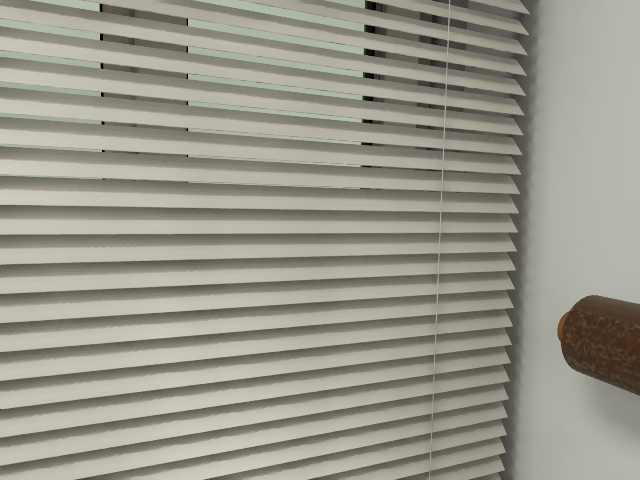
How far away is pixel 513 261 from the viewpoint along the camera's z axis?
714mm

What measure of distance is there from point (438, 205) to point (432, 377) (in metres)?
0.243

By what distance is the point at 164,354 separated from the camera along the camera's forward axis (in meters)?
0.486

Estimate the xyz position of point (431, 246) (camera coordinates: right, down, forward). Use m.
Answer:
(0.151, 0.009, 0.606)

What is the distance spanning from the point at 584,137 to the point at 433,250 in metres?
0.252

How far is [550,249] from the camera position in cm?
65.0

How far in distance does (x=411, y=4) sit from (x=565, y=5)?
0.772ft

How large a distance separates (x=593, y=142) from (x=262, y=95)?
43.3 centimetres

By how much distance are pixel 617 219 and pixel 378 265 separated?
0.992 ft

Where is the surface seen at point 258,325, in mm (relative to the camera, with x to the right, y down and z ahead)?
(-72, 100, 520)

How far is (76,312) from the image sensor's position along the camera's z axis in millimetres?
449

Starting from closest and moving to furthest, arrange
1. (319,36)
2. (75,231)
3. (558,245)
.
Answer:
1. (75,231)
2. (319,36)
3. (558,245)

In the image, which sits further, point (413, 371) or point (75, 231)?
point (413, 371)

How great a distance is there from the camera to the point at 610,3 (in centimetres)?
56.4

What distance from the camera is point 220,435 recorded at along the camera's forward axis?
1.713ft

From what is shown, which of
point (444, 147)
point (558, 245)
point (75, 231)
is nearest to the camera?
point (75, 231)

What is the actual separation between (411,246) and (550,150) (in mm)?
259

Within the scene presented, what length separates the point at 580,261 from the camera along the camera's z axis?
1.987 ft

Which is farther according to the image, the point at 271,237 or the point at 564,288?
the point at 564,288

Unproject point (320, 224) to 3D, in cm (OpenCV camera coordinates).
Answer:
(0.1, -1.9, 54.4)

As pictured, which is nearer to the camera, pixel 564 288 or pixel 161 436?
pixel 161 436

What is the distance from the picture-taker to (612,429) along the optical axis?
56.7 cm

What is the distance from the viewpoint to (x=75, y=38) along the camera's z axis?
1.454 feet
